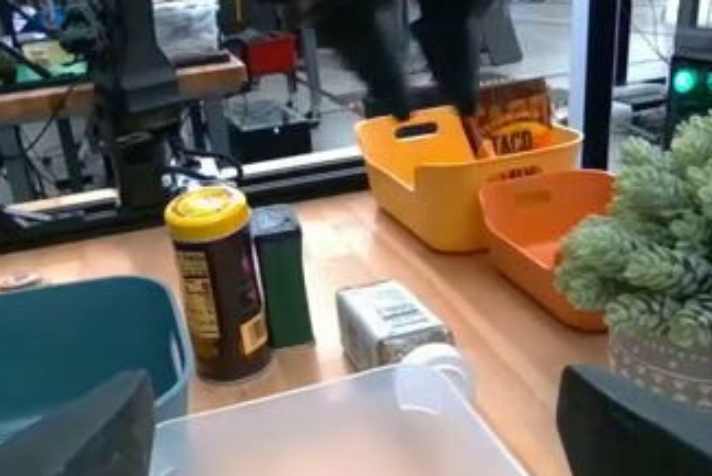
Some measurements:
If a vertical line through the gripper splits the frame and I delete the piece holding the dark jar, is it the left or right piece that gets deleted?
Left.
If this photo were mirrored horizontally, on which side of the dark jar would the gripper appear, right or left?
Left.
